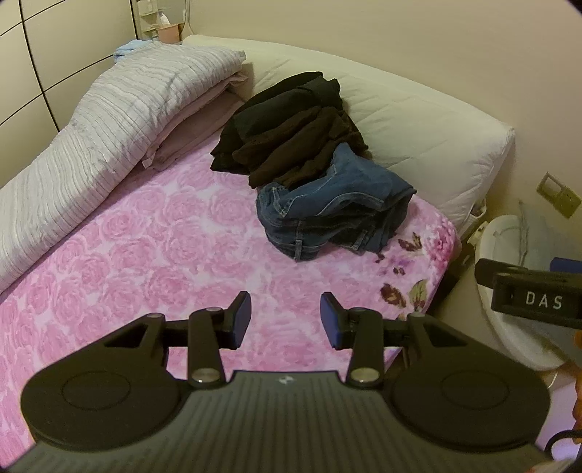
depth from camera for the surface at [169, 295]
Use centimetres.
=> 55.9
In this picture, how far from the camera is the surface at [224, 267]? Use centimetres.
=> 59.9
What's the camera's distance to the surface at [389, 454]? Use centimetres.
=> 3.6
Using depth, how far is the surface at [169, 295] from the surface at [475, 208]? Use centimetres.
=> 89.1
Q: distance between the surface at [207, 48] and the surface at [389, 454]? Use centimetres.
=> 104.6
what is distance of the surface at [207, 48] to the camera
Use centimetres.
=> 76.8
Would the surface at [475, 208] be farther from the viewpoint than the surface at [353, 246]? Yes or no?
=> yes
